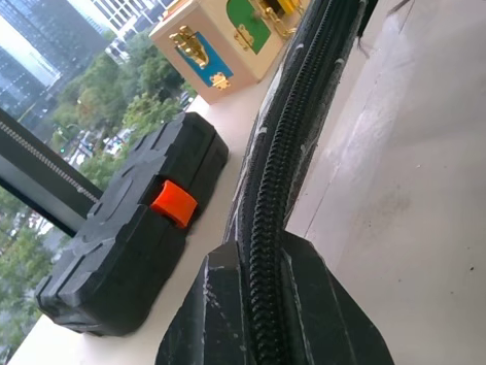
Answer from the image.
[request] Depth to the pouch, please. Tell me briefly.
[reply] 76 mm, roughly.
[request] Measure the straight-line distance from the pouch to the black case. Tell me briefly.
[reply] 230 mm or so.
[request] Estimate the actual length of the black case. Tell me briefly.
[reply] Maybe 208 mm.
